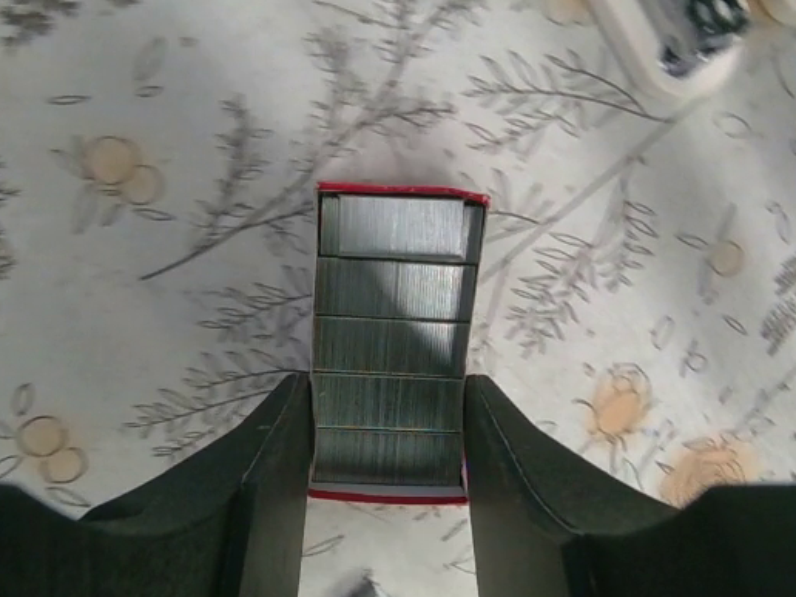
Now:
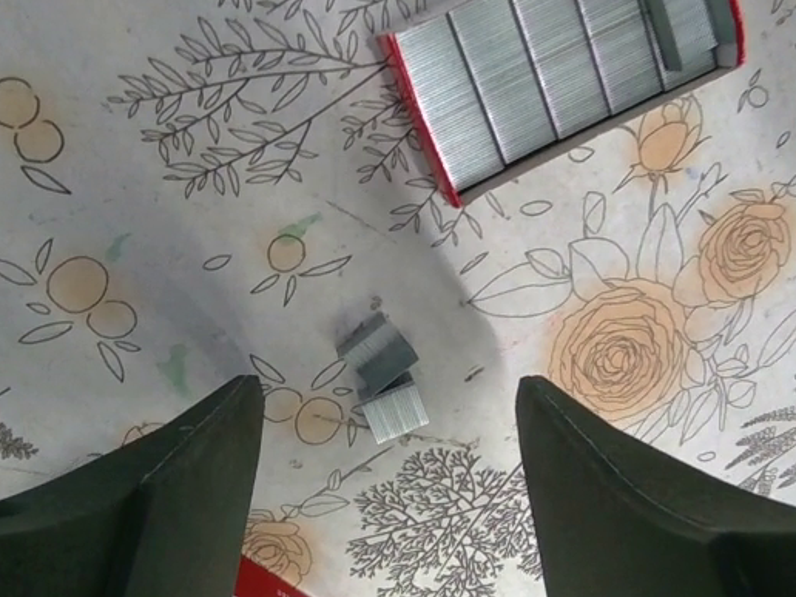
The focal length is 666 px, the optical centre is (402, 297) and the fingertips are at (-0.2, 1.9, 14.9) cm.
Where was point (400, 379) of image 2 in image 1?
out of view
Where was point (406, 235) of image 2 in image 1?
[391, 513]
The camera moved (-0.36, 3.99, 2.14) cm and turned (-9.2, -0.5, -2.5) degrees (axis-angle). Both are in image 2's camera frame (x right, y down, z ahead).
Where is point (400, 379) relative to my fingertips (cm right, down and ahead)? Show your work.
Same point in image 1: out of view, so can't triangulate
Depth: about 15.6 cm
Right of the camera = (x - centre x) * depth / focal length = (400 - 402) * 15.6 / 666 = 0.0 cm
Down from the camera = (y - centre y) * depth / focal length = (379 - 297) * 15.6 / 666 = 1.9 cm
Offset = (right, down, depth) - fingertips = (0.0, 1.9, 15.6) - (-0.2, 1.9, 14.9) = (0.2, 0.0, 0.7) cm
Between the fingers? yes
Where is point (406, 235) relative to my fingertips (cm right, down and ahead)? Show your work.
Same point in image 1: (391, 513)
Lens distortion: small
Without the rotation = (391, 513) rotated by (9.2, 0.5, 2.5) degrees = (390, 399)
Disparity in y = 399 - 235 = 164 px
Pixels from centre = 399 - 297 = 102 px
Depth = (focal length * move down - pixels from centre * move ahead) / disparity = (666 * 3.99 - 102 * 2.14) / 164 = (2657.34 - 218.28) / 164 = 2439.06 / 164 = 14.9 cm
Right of the camera = (x - centre x) * depth / focal length = (406 - 402) * 14.9 / 666 = 0.1 cm
Down from the camera = (y - centre y) * depth / focal length = (235 - 297) * 14.9 / 666 = -1.4 cm
Offset = (right, down, depth) - fingertips = (0.1, -1.4, 14.9) - (-0.2, 1.9, 14.9) = (0.3, -3.3, 0.0) cm
Between the fingers? no
